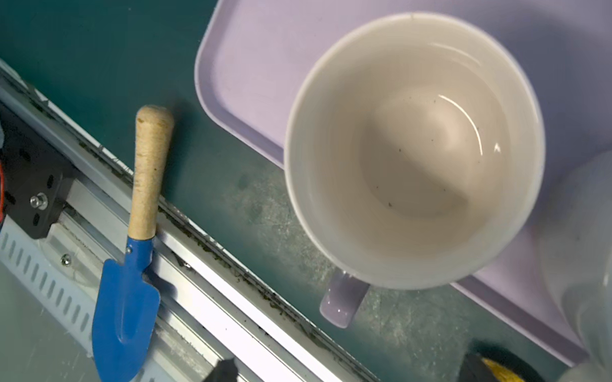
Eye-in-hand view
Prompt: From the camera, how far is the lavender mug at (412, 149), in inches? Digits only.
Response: 7.5

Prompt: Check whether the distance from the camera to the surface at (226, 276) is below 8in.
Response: no

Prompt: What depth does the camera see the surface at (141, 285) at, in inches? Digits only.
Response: 10.5

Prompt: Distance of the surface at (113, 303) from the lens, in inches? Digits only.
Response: 11.2

